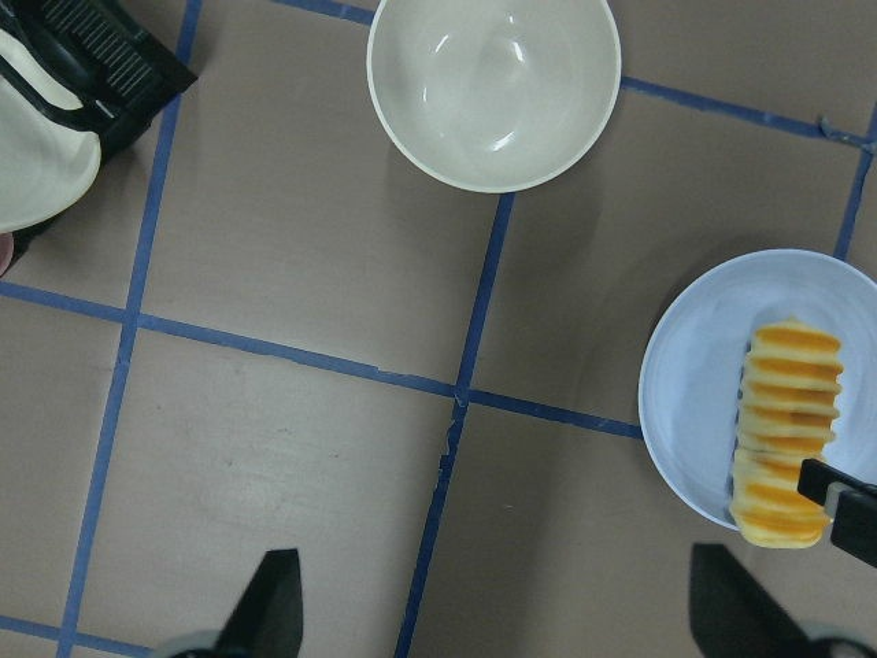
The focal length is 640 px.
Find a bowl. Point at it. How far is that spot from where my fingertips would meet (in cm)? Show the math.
Where the fingertips would meet: pixel (491, 559), depth ≈ 16.0 cm
Bowl: pixel (495, 92), depth ≈ 43.3 cm
Ahead = object depth − fingertip depth = 43.3 − 16.0 = 27.3 cm
Right of the fingertips ≈ 2.4 cm
Down from the fingertips ≈ -22.0 cm
Distance = √(ahead² + right² + down²) = √(27.3² + 2.4² + (-22.0)²) = 35.1 cm
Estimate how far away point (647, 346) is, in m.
0.460
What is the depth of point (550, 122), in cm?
42.2
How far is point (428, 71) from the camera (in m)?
0.427
